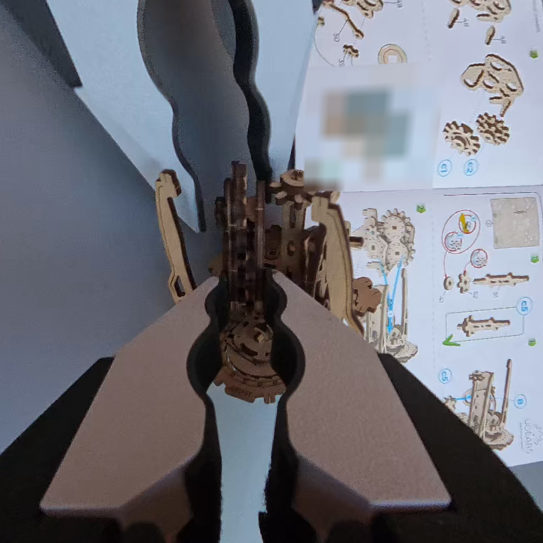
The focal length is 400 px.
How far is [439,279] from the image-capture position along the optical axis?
21.5 centimetres

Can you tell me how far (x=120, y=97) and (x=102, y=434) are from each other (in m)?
0.093

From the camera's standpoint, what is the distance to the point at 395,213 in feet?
0.690

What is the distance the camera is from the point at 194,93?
0.191 metres

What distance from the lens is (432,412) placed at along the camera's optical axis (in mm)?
79

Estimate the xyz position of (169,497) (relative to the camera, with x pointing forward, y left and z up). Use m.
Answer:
(0.063, 0.017, -0.038)

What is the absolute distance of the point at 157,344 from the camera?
0.096 metres

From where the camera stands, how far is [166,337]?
3.88 inches

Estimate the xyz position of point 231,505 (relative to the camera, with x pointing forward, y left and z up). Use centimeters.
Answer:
(18.5, 2.0, -11.5)

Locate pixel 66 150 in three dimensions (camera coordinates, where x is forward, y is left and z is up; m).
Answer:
(0.177, 0.090, 0.051)

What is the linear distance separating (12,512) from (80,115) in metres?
0.166

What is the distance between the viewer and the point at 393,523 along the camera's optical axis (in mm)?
59

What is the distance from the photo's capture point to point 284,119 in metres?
0.141

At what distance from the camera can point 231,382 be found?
14.5 cm
